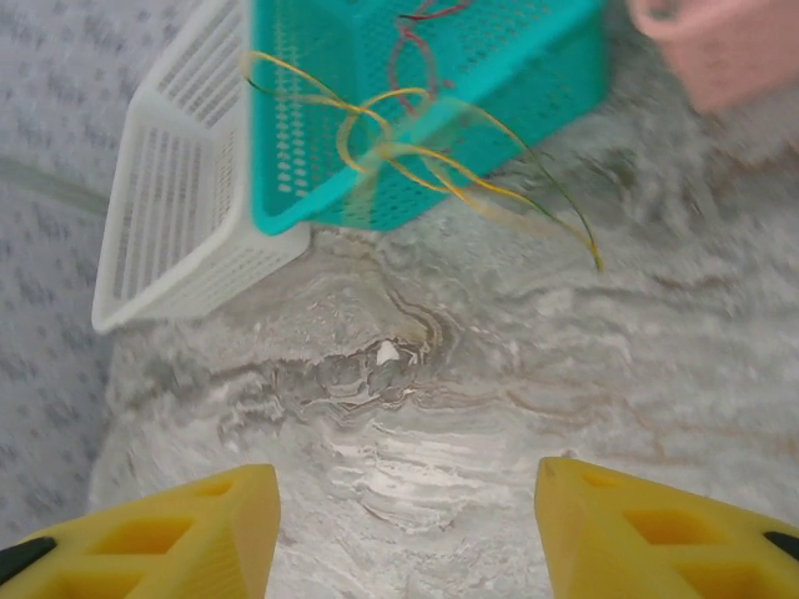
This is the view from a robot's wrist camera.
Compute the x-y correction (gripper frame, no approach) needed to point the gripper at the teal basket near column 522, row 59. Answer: right 5.5 cm; up 7.7 cm
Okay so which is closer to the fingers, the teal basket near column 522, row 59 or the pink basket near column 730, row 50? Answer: the teal basket
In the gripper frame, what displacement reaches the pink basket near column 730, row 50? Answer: right 14.7 cm; up 8.1 cm; forward 17.3 cm
